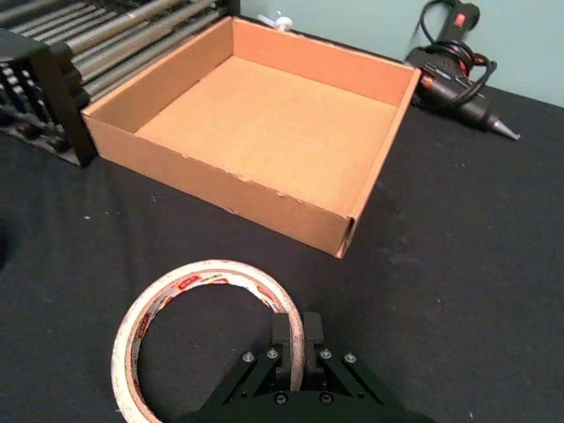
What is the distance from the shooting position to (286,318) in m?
0.170

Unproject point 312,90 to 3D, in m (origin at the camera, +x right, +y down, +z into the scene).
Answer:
(0.028, -0.126, 0.345)

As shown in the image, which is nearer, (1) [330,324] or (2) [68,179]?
(1) [330,324]

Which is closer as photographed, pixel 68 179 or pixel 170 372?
pixel 170 372

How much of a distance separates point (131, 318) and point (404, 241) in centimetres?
17.1

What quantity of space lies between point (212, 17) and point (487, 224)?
0.311 metres

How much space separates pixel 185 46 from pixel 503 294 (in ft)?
1.029

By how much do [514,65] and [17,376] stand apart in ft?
1.583

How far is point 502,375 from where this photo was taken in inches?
7.06

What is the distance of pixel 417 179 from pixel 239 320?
0.575ft

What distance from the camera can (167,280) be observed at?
0.189 meters

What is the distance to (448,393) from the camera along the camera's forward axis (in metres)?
0.172

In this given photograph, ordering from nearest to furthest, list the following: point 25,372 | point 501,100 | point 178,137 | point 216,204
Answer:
point 25,372 → point 216,204 → point 178,137 → point 501,100

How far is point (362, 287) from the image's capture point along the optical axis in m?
0.207

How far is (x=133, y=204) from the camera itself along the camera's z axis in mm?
237

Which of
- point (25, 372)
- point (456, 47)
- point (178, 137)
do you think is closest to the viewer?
point (25, 372)

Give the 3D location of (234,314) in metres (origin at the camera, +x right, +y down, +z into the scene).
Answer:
(-0.027, 0.054, 0.192)

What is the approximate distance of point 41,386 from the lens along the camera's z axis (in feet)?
0.534

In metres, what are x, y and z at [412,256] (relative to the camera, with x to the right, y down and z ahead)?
(0.083, 0.026, 0.224)

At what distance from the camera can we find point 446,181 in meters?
0.271

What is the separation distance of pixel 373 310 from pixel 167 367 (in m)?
0.114

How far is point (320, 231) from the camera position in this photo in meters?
0.209

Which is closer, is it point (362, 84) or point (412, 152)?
point (412, 152)
